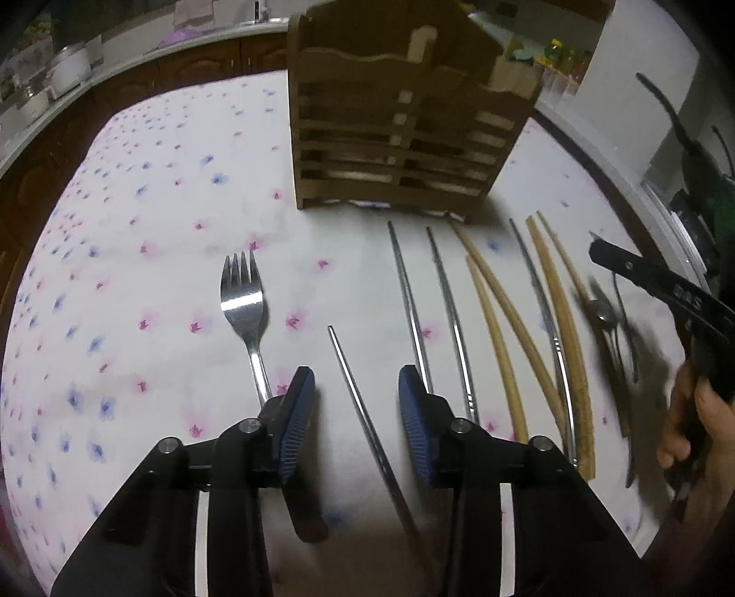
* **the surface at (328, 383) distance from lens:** 14.0 cm
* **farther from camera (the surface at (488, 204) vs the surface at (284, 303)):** the surface at (488, 204)
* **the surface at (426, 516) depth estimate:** 10.9 cm
